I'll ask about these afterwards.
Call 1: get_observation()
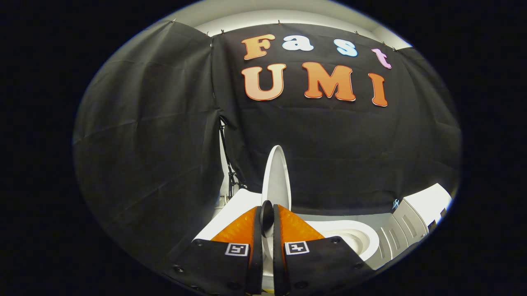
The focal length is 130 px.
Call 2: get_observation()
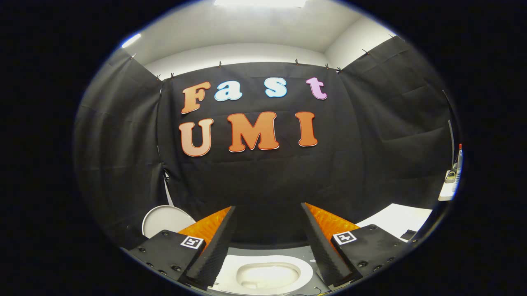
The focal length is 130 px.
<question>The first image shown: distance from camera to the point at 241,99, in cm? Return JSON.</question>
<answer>{"answer_cm": 111.0}</answer>
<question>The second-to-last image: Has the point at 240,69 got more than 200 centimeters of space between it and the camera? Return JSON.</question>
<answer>{"answer": false}</answer>
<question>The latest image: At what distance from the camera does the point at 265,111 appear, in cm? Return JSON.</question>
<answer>{"answer_cm": 109.6}</answer>
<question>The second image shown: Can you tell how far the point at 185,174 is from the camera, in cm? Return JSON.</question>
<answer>{"answer_cm": 112.0}</answer>
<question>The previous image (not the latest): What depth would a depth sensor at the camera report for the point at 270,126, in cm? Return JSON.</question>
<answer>{"answer_cm": 114.2}</answer>
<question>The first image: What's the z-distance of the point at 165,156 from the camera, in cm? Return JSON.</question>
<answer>{"answer_cm": 66.6}</answer>
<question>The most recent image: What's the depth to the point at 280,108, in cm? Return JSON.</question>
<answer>{"answer_cm": 111.2}</answer>
